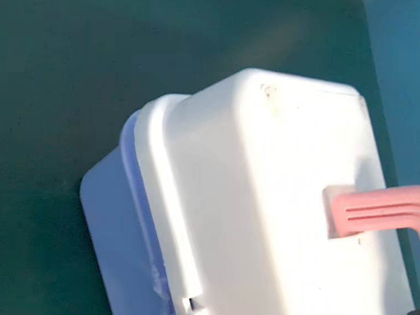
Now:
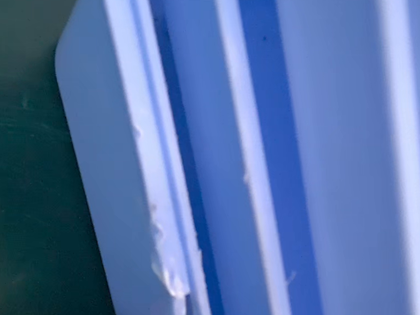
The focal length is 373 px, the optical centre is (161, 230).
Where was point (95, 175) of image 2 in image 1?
[100, 208]
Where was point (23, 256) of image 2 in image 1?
[58, 253]
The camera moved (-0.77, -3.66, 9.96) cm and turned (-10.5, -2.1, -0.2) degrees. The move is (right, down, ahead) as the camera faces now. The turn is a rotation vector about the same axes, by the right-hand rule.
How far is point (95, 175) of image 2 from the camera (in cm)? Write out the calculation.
Same point in image 1: (100, 208)
Lens distortion: small
Corrected for the turn = (100, 208) rotated by (10.5, 2.1, 0.2) degrees = (113, 138)
Shift in y = 138 − 175 = -37 px
Pixels from centre = 138 − 230 = -92 px
Depth = (focal length × move down − pixels from centre × move ahead) / shift = (373 × (-3.66) − (-92) × 9.96) / (-37) = (-1365.18 − (-916.32)) / (-37) = -448.86 / (-37) = 12.1 cm
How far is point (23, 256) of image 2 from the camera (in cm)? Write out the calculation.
Same point in image 1: (58, 253)
Lens distortion: small
Corrected for the turn = (58, 253) rotated by (10.5, 2.1, 0.2) degrees = (72, 184)
Shift in y = 184 − 256 = -72 px
Pixels from centre = 184 − 230 = -46 px
Depth = (focal length × move down − pixels from centre × move ahead) / shift = (373 × (-3.66) − (-46) × 9.96) / (-72) = (-1365.18 − (-458.16)) / (-72) = -907.02 / (-72) = 12.6 cm
